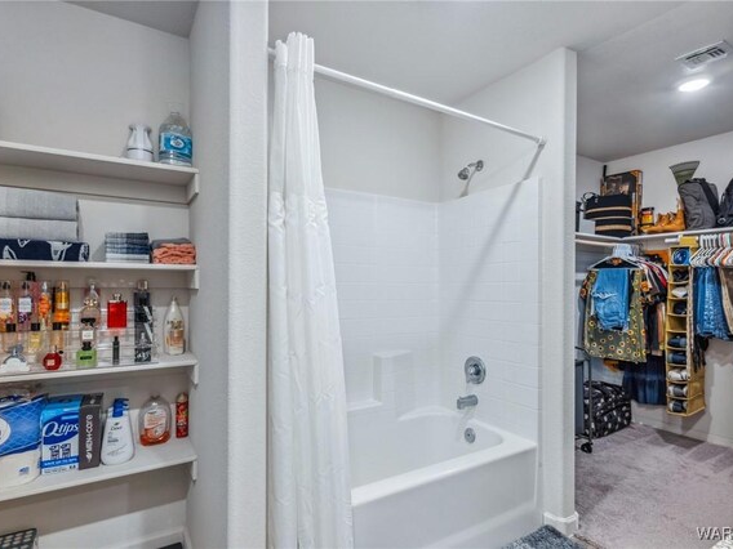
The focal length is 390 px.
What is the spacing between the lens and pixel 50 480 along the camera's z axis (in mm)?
1420

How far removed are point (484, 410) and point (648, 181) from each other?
9.47 ft

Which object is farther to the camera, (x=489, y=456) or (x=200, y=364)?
(x=489, y=456)

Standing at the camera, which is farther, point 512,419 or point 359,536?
point 512,419

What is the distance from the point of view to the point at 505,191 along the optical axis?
2301 millimetres

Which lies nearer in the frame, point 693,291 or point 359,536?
point 359,536

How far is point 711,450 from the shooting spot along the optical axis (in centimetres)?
311

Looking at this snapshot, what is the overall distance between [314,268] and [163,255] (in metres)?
0.79

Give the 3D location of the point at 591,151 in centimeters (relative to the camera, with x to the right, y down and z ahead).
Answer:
(211, -116, 371)

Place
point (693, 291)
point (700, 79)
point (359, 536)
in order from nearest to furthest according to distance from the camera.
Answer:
1. point (359, 536)
2. point (700, 79)
3. point (693, 291)

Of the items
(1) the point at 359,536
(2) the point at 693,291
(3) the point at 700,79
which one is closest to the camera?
(1) the point at 359,536

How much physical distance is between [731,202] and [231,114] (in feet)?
12.0

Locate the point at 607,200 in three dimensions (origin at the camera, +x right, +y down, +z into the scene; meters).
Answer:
(2.14, -0.66, 3.51)

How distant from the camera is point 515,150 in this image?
2.29 meters

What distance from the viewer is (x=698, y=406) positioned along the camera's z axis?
3236 mm

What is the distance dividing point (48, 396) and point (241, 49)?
156 cm

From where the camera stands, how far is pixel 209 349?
55.0 inches

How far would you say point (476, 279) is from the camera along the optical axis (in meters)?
2.48

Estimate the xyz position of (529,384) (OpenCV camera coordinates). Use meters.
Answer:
(0.88, 0.60, 2.13)

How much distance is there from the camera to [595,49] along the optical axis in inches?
82.8

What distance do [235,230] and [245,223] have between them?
0.04 metres

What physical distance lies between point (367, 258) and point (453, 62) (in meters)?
1.24

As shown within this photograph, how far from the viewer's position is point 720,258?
2.94 m
